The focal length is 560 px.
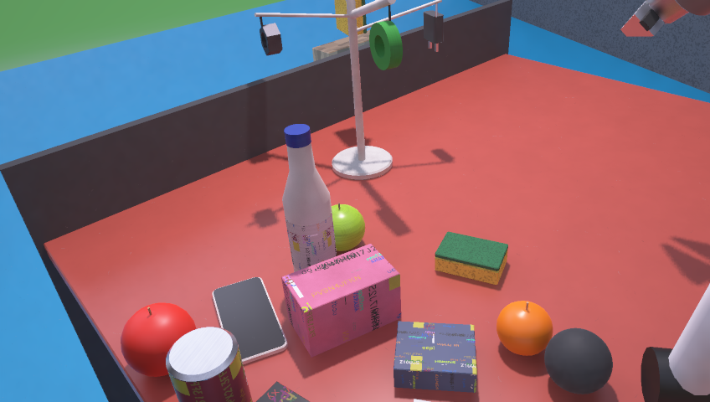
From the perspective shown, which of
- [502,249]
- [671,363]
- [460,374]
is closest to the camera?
[671,363]

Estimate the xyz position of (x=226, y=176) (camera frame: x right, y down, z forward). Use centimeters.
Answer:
(-24.0, -4.6, 104.8)

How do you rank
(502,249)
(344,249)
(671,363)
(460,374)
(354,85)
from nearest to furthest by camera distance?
(671,363), (460,374), (502,249), (344,249), (354,85)

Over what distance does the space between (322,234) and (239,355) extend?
21.7cm

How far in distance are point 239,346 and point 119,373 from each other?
1.804 feet

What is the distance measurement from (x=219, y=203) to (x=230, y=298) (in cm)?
26.2

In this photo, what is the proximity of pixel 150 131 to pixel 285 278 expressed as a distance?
1.425 ft

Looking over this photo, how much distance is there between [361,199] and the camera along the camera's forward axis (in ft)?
3.104

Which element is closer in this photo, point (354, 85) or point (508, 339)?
point (508, 339)

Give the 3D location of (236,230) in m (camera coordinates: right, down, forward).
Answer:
(-0.189, 0.047, 0.894)

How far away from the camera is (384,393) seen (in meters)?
0.611

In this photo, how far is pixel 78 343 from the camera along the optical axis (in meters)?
1.717

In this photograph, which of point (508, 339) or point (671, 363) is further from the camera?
point (508, 339)

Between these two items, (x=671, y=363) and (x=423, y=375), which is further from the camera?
(x=423, y=375)

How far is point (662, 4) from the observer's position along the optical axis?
2.082 feet

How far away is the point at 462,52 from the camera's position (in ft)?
4.581

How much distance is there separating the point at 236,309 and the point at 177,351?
0.209 m

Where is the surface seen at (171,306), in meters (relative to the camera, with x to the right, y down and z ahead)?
(-0.212, 0.122, 0.646)

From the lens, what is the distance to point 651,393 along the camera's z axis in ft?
1.525

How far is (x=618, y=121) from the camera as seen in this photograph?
1.128 metres

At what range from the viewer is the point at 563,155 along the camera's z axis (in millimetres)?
1026

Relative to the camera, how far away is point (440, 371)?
0.593m

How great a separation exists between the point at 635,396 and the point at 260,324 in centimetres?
42.9
